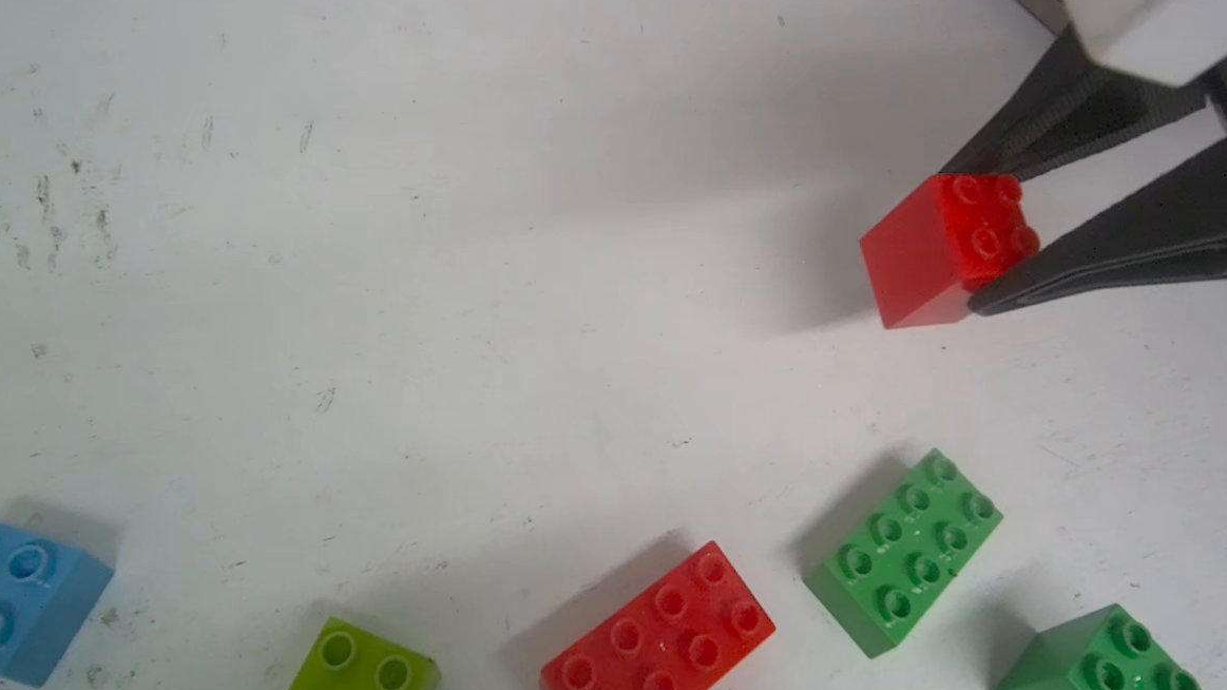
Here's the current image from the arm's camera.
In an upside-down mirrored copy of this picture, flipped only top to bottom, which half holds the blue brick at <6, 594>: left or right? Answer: left
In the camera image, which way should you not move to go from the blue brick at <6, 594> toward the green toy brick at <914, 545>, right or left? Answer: left
